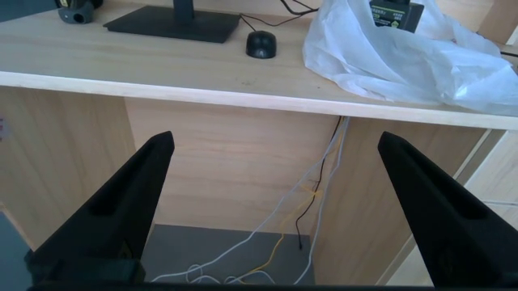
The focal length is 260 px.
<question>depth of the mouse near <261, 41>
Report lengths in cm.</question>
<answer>I'd say 40.7 centimetres.</answer>
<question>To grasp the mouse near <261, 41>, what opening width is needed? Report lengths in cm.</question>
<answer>I'd estimate 4.6 centimetres.</answer>
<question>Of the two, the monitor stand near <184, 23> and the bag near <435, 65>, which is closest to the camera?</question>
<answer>Looks like the bag.</answer>
